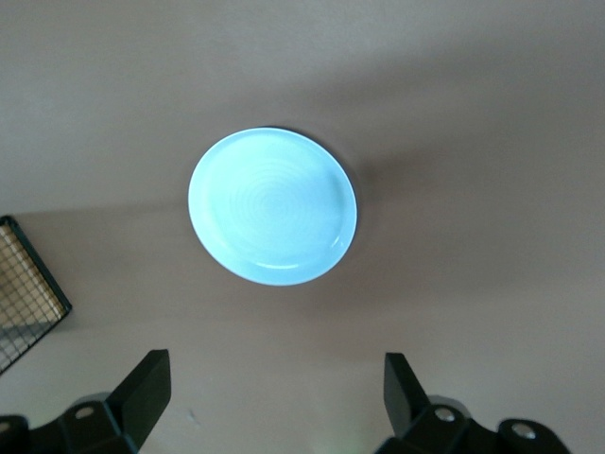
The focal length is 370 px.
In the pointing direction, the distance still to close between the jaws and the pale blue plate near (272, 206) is 10.2 inches.
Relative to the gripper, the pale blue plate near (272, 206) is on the left.
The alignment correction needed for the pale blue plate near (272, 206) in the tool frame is 0.9 inches to the left and 2.2 inches up.
